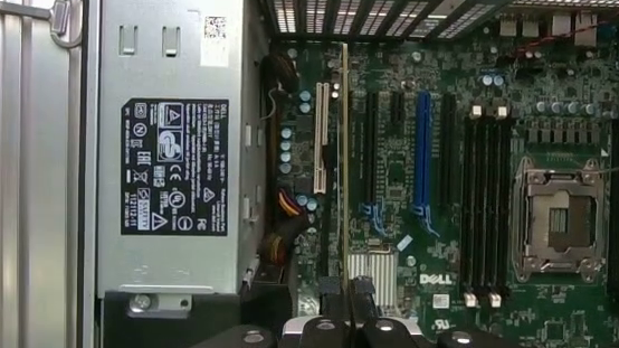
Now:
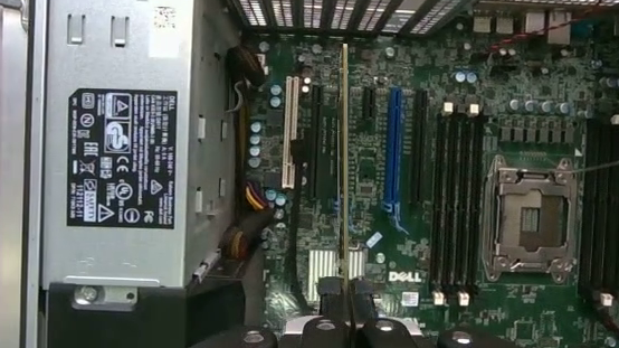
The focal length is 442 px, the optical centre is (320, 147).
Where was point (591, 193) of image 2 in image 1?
[618, 192]
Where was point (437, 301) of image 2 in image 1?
[469, 303]
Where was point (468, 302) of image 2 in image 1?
[500, 304]
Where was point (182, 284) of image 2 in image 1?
[235, 291]
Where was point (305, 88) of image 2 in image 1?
[334, 94]
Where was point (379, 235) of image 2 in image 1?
[409, 238]
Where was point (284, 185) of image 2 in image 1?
[316, 190]
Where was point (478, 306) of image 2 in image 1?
[509, 307]
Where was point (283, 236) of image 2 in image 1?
[314, 241]
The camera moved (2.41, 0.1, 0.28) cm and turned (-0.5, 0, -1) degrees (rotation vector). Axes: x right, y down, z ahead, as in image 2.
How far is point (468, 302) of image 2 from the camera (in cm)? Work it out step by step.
In image 1: (500, 304)
Lens distortion: small
Corrected for the turn = (500, 304) rotated by (0.5, 0, 1) degrees = (497, 303)
Shift in x = 497 - 468 = 29 px
Pixels from centre = 497 - 320 = 177 px
Depth = (focal length × move right - pixels from centre × move ahead) / shift = (442 × 2.41 - 177 × 0.28) / 29 = (1065.22 - 49.56) / 29 = 1015.66 / 29 = 35.0 cm
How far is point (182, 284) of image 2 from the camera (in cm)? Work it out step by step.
In image 1: (235, 291)
Lens distortion: small
Corrected for the turn = (235, 291) rotated by (0.5, 0, 1) degrees = (233, 285)
Shift in x = 233 - 182 = 51 px
Pixels from centre = 233 - 320 = -87 px
Depth = (focal length × move right - pixels from centre × move ahead) / shift = (442 × 2.41 - (-87) × 0.28) / 51 = (1065.22 - (-24.36)) / 51 = 1089.58 / 51 = 21.4 cm
